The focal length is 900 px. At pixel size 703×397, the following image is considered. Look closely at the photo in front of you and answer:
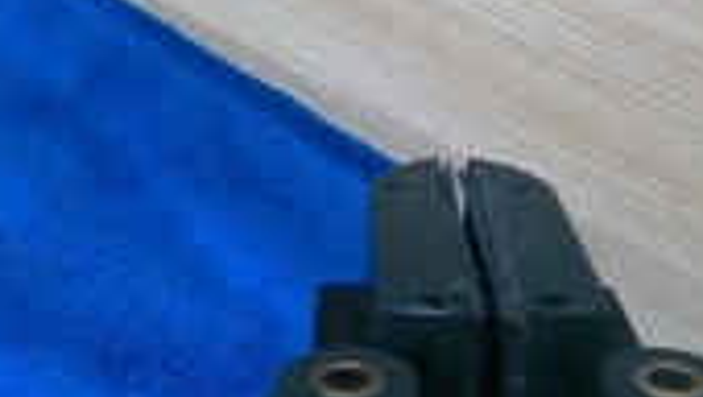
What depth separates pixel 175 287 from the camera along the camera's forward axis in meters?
0.176

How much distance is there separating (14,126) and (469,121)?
104 mm

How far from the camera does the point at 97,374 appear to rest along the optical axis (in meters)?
0.171

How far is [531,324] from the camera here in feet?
0.252

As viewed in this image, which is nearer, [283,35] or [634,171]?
[634,171]

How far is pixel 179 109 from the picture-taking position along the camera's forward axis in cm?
20.3

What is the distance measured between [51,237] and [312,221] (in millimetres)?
56

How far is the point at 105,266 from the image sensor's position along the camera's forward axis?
0.181 metres

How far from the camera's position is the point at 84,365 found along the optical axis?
0.172 m

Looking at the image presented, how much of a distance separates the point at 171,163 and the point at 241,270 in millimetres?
34

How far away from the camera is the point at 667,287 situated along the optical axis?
172mm

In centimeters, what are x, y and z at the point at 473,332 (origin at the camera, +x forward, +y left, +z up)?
(7.9, -1.1, -1.2)

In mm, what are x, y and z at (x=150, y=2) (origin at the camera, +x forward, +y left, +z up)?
(240, 53, 52)

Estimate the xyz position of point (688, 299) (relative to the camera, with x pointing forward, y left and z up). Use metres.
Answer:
(0.170, -0.065, -0.019)

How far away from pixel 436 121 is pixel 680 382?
5.40 inches

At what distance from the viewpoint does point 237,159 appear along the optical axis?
0.191 metres

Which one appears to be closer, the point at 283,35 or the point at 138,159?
the point at 138,159

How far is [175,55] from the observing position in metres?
0.214

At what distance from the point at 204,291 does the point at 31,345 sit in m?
0.036

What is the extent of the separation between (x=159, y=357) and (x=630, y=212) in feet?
0.320
